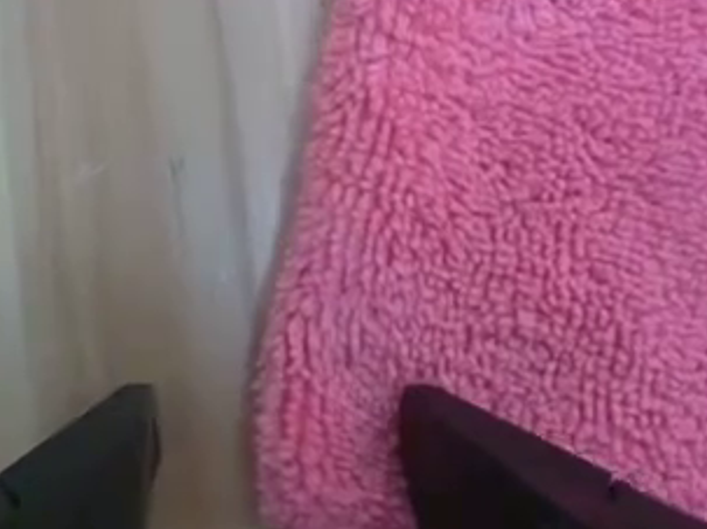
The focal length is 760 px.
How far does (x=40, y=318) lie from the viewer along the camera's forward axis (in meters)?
0.096

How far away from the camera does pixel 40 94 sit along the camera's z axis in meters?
0.100

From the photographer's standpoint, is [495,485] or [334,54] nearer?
[495,485]

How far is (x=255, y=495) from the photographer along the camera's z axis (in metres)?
0.102

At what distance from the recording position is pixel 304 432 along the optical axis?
0.105m

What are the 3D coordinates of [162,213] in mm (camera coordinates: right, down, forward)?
(-27, -7, 103)

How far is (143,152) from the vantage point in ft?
0.337

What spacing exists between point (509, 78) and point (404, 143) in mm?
19

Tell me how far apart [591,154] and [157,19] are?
6.7 cm

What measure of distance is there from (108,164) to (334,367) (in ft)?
0.139

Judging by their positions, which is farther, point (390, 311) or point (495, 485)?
point (390, 311)

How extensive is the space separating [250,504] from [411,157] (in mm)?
54

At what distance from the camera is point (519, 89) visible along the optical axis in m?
0.119

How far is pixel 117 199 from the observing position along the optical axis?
101mm

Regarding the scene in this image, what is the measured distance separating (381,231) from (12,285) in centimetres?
5.2

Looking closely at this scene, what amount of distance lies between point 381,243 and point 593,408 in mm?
39

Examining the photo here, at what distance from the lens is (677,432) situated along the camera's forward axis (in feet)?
0.395

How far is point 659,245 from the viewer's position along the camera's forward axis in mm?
123

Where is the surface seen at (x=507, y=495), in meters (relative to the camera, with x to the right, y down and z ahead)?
(0.015, 0.023, 0.079)

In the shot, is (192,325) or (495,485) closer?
(495,485)

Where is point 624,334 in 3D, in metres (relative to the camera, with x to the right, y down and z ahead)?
(0.038, 0.010, 0.120)
